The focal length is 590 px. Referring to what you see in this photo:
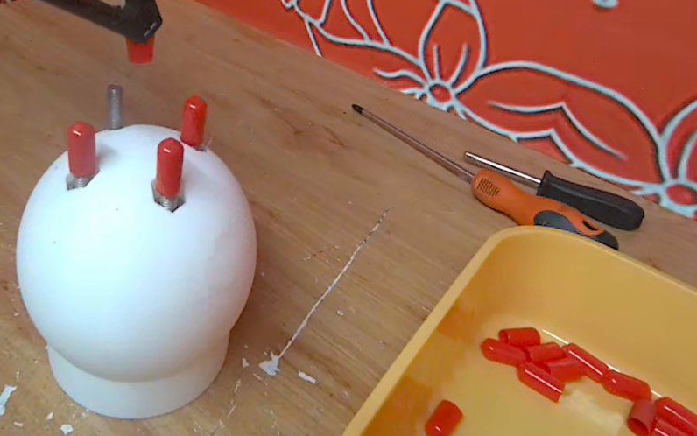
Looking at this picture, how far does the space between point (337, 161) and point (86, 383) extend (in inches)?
11.59

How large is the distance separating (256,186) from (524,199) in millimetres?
210

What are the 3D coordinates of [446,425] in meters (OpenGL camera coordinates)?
(0.046, -0.097, -0.328)

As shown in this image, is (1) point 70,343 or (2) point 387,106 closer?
(1) point 70,343

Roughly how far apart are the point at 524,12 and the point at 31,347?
505 mm

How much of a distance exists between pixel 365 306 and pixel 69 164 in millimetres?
211

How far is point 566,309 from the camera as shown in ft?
1.269

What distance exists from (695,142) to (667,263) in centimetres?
12.7

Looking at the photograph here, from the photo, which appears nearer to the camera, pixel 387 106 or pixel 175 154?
pixel 175 154

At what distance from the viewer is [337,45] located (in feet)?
2.312

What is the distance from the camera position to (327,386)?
1.110 feet

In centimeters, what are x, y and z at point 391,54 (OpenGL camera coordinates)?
(4.4, 17.7, -67.4)

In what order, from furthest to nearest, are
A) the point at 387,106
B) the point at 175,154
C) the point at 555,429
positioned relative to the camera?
1. the point at 387,106
2. the point at 555,429
3. the point at 175,154

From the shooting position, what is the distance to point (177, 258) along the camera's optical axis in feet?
0.837

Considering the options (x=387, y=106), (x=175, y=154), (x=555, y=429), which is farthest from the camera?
(x=387, y=106)

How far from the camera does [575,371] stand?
1.236ft

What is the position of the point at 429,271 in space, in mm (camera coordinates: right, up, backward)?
(51, -32, -430)

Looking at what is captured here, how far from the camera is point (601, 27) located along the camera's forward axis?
55.7cm

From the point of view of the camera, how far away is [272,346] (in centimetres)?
35.0

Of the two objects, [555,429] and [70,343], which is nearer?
[70,343]

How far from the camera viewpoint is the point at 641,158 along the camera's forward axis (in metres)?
0.586

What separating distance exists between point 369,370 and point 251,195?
0.165 meters

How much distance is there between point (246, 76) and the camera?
24.07 inches
